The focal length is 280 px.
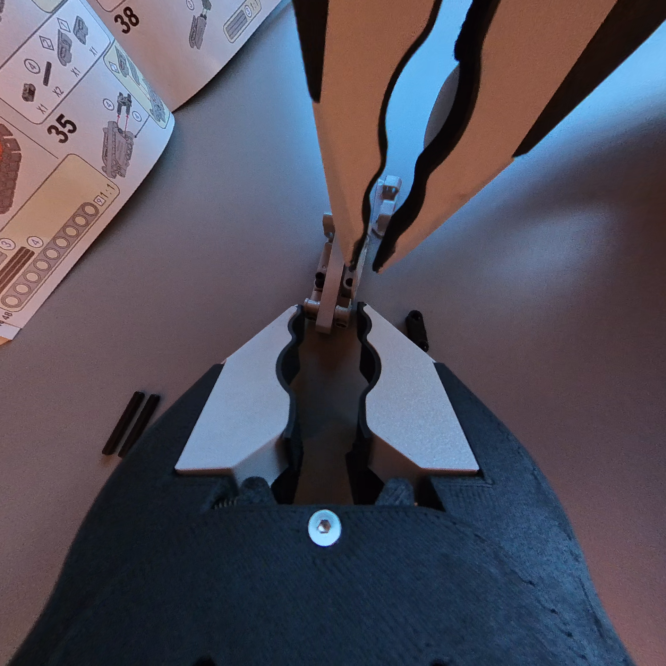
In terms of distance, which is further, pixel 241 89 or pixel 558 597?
pixel 241 89

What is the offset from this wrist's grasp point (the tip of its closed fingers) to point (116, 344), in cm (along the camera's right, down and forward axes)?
(-11.8, 2.1, 0.0)

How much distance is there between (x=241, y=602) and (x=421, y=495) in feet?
0.14

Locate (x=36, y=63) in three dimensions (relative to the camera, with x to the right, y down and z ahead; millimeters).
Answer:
(-137, -125, 129)

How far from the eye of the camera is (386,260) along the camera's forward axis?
0.12m

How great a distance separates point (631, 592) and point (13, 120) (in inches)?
13.53

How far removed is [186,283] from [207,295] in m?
0.02

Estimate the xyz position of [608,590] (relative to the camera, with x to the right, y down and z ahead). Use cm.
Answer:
(11.5, 10.7, 11.6)

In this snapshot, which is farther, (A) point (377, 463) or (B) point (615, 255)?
(B) point (615, 255)

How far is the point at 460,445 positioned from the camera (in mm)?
68

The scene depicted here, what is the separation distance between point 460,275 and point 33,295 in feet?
0.79

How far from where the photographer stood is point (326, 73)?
7.5cm

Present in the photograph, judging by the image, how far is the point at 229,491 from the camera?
6.4 cm

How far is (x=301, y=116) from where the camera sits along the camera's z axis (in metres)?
0.20

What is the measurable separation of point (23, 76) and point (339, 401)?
0.21 meters

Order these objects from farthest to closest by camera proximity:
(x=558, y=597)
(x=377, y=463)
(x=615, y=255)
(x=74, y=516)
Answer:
(x=615, y=255) > (x=74, y=516) > (x=377, y=463) > (x=558, y=597)

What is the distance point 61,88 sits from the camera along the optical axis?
0.14 metres

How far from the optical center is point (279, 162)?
185 millimetres

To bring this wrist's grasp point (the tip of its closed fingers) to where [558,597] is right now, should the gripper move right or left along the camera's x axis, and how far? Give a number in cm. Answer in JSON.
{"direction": "right", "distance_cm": 3.7}

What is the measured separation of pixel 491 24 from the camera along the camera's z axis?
0.07 m

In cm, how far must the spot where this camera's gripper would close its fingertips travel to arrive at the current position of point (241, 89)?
18.3

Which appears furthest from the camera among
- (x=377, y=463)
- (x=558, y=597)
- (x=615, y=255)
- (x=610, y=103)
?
(x=610, y=103)

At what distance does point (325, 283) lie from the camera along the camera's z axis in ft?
0.46

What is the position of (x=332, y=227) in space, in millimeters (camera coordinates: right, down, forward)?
(0, -55, 146)

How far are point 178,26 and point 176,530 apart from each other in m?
0.27

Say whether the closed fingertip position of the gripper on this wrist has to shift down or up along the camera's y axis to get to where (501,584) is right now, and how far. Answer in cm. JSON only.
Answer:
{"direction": "down", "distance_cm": 5.3}

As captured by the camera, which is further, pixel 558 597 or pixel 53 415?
pixel 53 415
